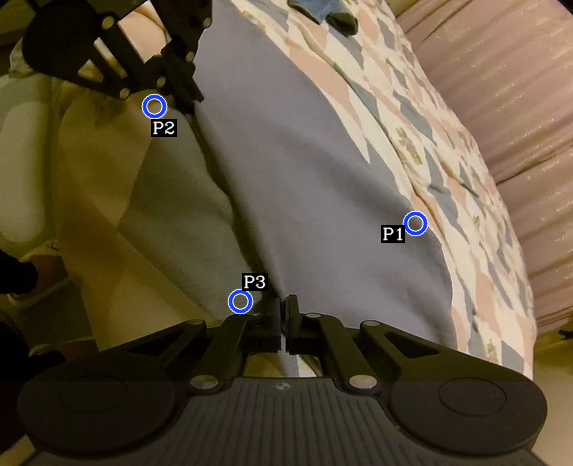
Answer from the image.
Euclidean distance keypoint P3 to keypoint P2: 14.7 cm
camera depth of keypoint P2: 15.6 cm
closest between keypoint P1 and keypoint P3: Keypoint P3
